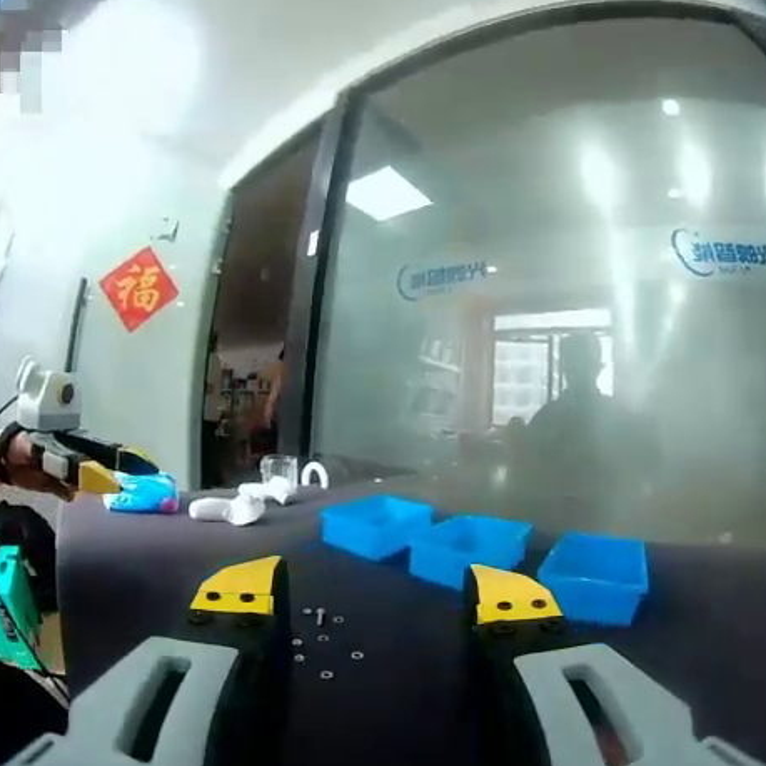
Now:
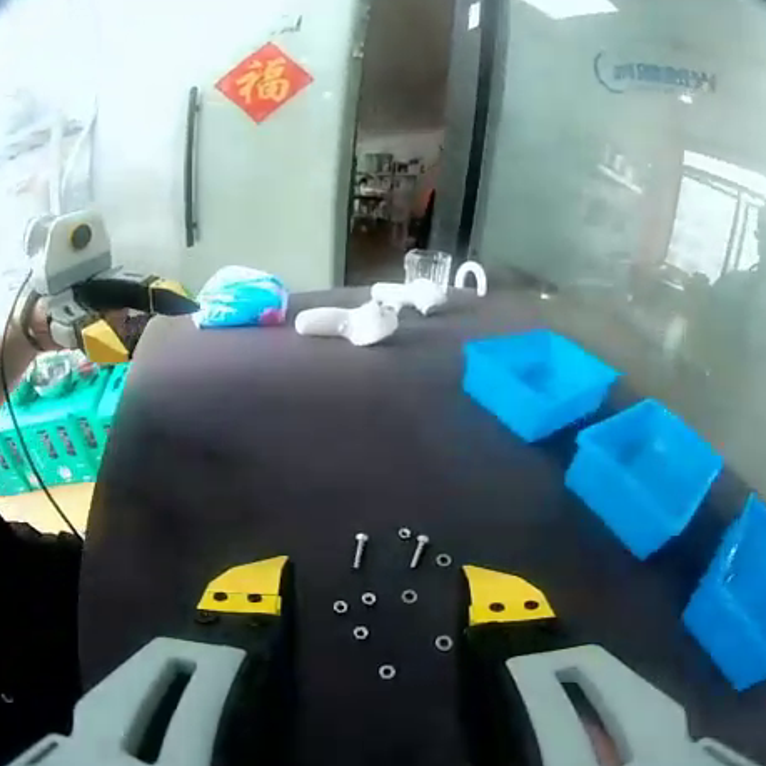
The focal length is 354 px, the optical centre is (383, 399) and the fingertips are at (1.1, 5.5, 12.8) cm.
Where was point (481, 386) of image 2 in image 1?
[336, 534]
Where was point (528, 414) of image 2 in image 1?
[373, 542]
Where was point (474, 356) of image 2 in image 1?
[328, 517]
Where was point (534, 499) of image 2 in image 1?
[393, 593]
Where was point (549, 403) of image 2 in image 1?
[389, 530]
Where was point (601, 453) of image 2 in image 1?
[435, 547]
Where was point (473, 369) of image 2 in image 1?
[328, 525]
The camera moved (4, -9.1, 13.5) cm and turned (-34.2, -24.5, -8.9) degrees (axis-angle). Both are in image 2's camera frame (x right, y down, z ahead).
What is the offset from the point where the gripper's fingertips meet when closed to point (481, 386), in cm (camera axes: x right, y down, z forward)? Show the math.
In image 1: (336, 534)
Lens distortion: too large to triangulate
Depth by eye ≈ 36.2 cm
Right of the camera ≈ 10.3 cm
Down from the camera ≈ -1.4 cm
From the fingertips = (right, down, depth) − fingertips = (10.3, -1.4, 36.2) − (1.1, 5.5, 12.8) = (9.2, -6.9, 23.4) cm
Between the fingers? no
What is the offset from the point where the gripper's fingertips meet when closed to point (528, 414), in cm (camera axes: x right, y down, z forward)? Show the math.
In image 1: (373, 542)
Lens distortion: too large to triangulate
Depth by eye ≈ 31.4 cm
Right of the camera ≈ 13.6 cm
Down from the camera ≈ 1.4 cm
From the fingertips = (right, down, depth) − fingertips = (13.6, 1.4, 31.4) − (1.1, 5.5, 12.8) = (12.5, -4.1, 18.6) cm
Between the fingers? no
